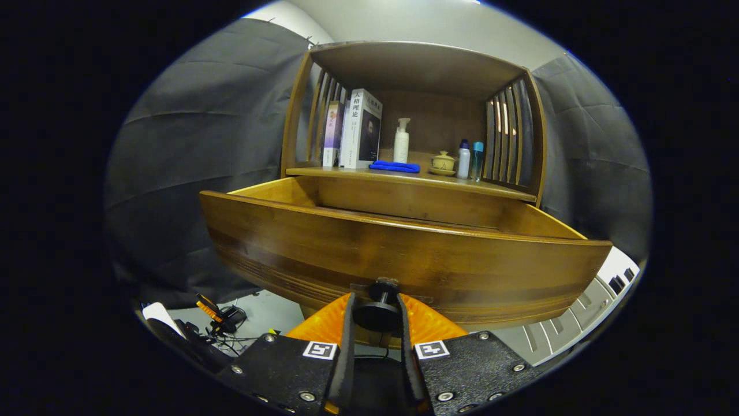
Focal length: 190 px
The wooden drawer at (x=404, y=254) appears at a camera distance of 126 mm.
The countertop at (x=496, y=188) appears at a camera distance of 312 mm.
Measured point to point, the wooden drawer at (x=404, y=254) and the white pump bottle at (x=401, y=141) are 470 mm apart.
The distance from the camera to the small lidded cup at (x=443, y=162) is 481 mm.
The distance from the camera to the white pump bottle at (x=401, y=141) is 503 mm.
